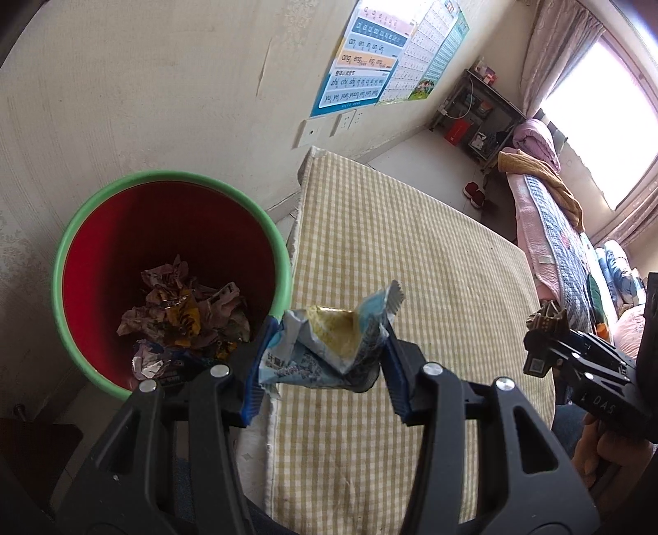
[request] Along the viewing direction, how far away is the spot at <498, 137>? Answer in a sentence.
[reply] The spot at <498, 137> appears at a camera distance of 184.8 centimetres.
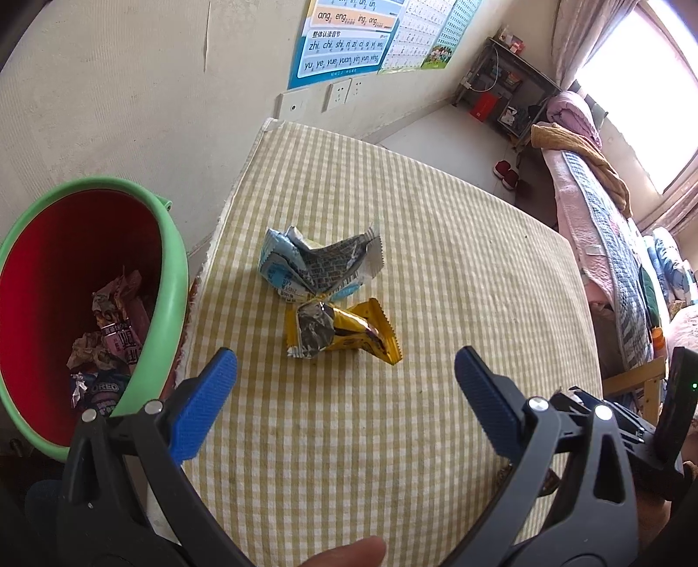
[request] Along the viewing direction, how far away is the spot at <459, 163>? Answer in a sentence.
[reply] The spot at <459, 163> appears at a camera distance of 129.6 centimetres.
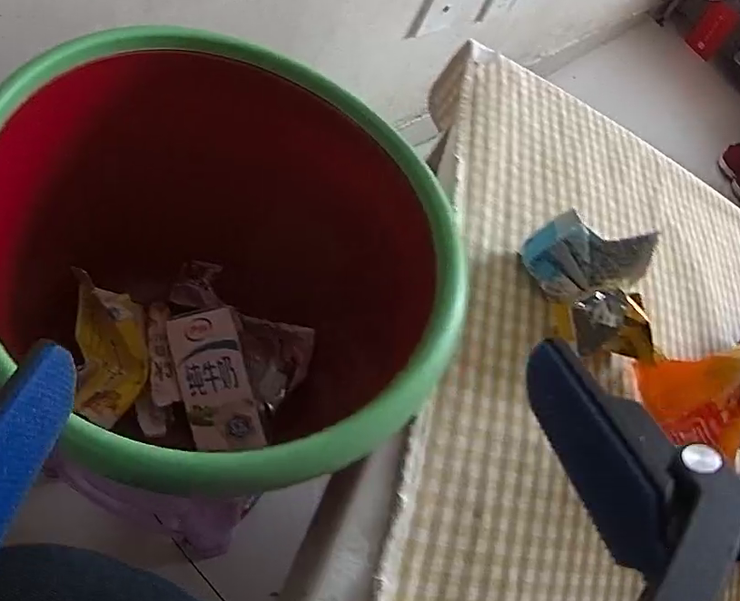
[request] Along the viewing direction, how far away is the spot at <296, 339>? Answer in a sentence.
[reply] The spot at <296, 339> appears at a camera distance of 42.1 centimetres.
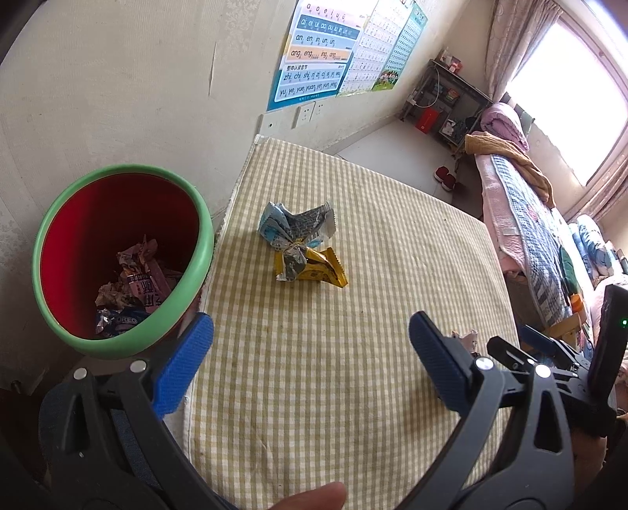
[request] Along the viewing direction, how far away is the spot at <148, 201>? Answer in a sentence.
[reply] The spot at <148, 201> appears at a camera distance of 29.0 centimetres.
